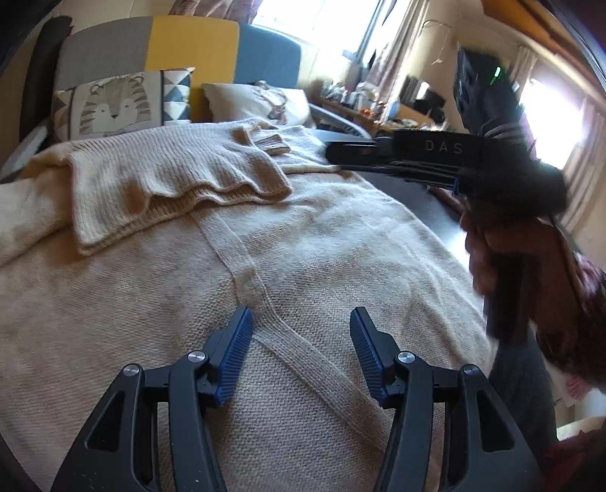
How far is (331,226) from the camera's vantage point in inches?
7.83

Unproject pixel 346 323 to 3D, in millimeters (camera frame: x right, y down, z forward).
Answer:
(28, 41, 132)

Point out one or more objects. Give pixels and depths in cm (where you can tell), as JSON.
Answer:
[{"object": "sofa", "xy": [189, 45]}, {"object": "tiger cushion", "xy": [114, 106]}, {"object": "beige knit sweater", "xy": [303, 257], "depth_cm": 16.1}]

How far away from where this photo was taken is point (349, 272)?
0.540 feet

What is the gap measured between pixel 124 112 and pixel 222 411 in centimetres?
77.5

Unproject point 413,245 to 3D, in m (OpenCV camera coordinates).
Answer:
(0.119, -0.008, 0.221)

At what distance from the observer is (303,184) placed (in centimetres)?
23.6

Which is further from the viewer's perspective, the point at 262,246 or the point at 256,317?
the point at 262,246

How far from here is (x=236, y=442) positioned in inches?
2.84

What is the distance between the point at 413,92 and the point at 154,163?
2798 millimetres

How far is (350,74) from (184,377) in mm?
1961

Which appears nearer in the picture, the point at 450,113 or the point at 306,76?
the point at 306,76

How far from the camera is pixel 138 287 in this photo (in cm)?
10.8

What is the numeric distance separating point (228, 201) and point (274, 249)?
0.186 feet

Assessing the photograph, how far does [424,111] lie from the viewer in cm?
201.4

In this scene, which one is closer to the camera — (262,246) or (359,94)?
(262,246)

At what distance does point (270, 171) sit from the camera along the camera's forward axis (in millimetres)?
212

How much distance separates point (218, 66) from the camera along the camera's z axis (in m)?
0.64
